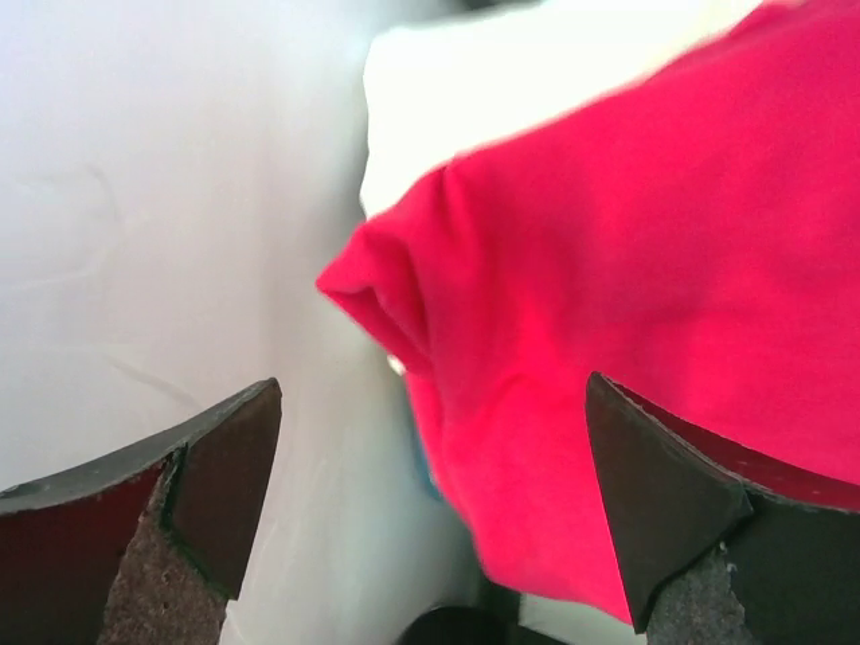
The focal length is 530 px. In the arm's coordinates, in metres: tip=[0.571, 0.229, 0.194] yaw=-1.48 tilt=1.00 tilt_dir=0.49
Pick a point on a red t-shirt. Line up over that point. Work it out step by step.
Red t-shirt: pixel (645, 255)
Spot straight below the gripper: (525, 371)
Offset right in the picture ≈ 0.047 m
Offset up in the picture ≈ 0.041 m
Picture right, in the arm's axes = (cos(yaw), sin(yaw)) = (cos(-1.48), sin(-1.48)) = (0.091, -0.996)
Picture up, in the arm's axes = (-sin(yaw), cos(yaw)) = (0.996, 0.091)
Move = offset right · picture right + offset up · picture up = 0.047 · (0.091, -0.996) + 0.041 · (0.996, 0.091) = (0.045, -0.043) m
Target = tip + move = (0.571, 0.229) + (0.045, -0.043) = (0.616, 0.186) m
Distance to move = √(0.045² + (-0.043)²) = 0.062 m
Already lined up (within 0.02 m)? 0.062 ≥ 0.02, so no
